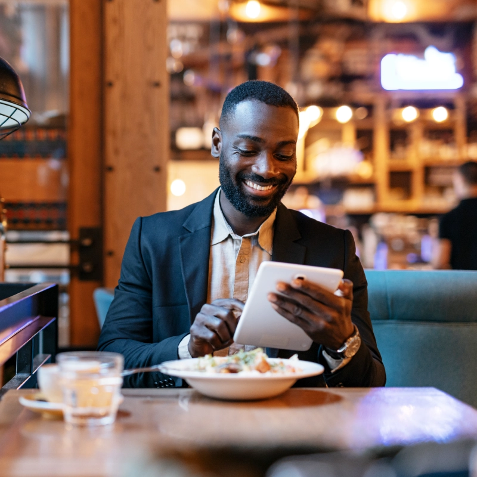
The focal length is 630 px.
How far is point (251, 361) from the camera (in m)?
1.090
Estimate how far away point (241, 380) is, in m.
1.004
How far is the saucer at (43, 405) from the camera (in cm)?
92.0
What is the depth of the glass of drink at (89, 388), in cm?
88.6
